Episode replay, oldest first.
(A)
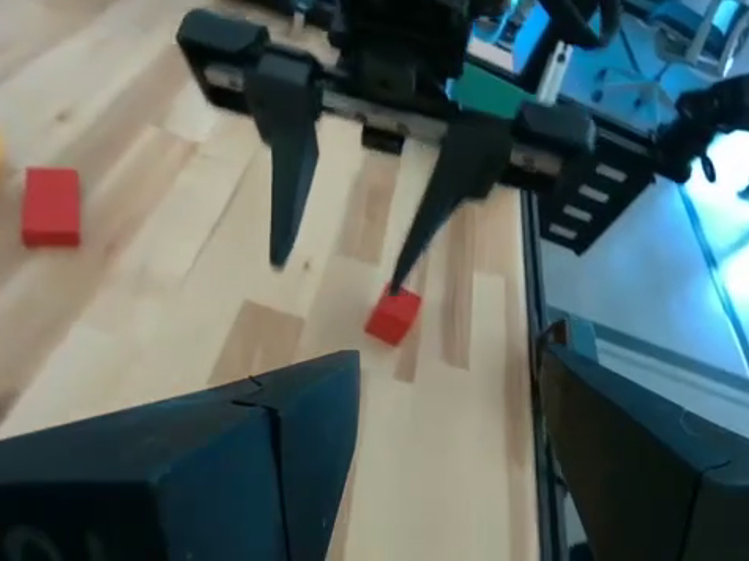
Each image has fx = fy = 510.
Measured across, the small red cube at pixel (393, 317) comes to 3.0 cm.
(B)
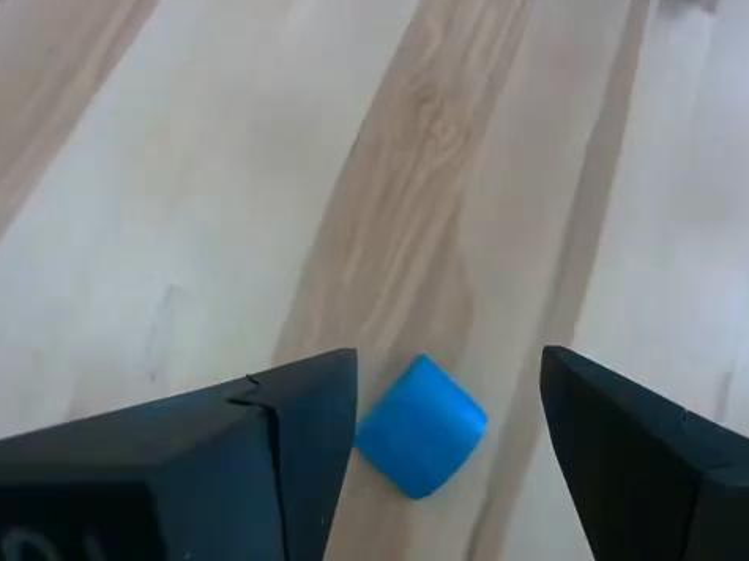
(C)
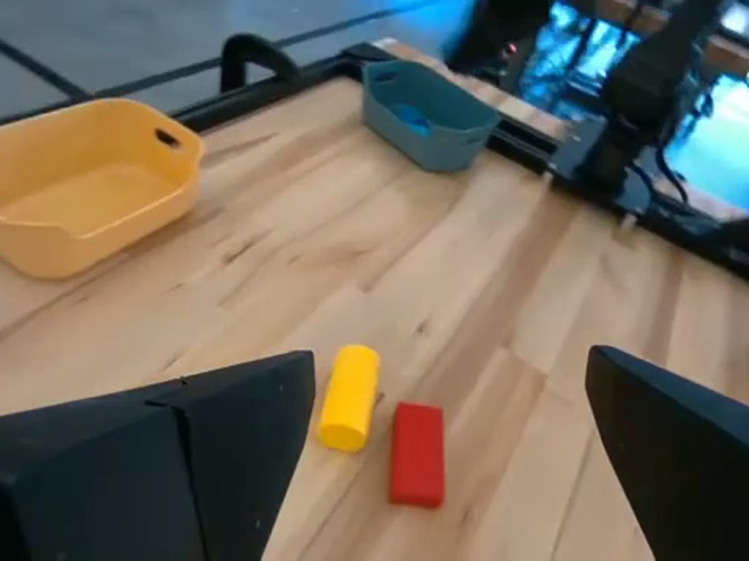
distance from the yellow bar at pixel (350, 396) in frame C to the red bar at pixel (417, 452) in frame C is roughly 5.2 cm
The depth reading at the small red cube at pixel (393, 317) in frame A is 37.0 cm.
